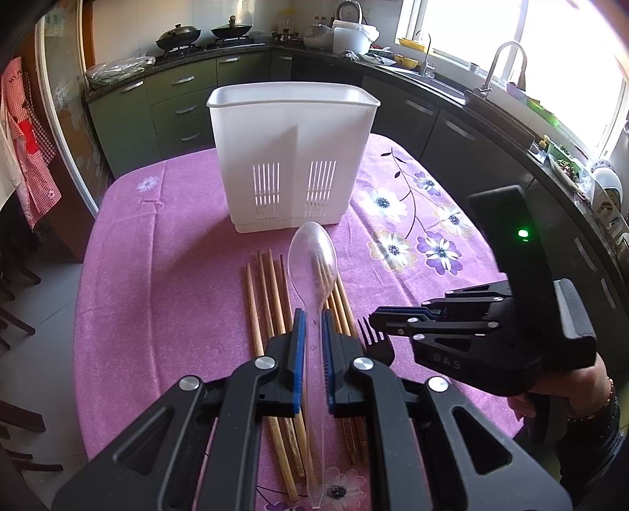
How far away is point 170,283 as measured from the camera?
0.23 meters

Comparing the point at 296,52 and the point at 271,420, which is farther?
the point at 296,52

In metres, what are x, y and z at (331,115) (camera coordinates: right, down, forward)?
(0.016, -0.116, 0.173)

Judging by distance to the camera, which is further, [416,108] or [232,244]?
[416,108]

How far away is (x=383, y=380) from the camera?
69mm

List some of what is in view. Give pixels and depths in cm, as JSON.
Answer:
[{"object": "black fork", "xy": [377, 345], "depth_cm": 21.3}]

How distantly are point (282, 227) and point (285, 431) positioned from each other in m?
0.22

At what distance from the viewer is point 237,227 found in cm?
26.7

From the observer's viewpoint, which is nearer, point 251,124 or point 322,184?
point 251,124

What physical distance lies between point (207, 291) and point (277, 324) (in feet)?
0.27

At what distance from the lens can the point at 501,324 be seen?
109 mm

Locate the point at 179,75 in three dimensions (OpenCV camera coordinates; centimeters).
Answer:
(-82.5, -113.8, 101.6)

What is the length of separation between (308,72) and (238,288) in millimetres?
1371

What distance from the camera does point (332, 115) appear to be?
173mm

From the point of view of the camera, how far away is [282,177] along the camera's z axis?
22.0cm

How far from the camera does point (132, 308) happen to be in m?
0.21

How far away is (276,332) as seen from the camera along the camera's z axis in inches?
8.41

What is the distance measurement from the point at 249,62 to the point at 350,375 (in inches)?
71.99
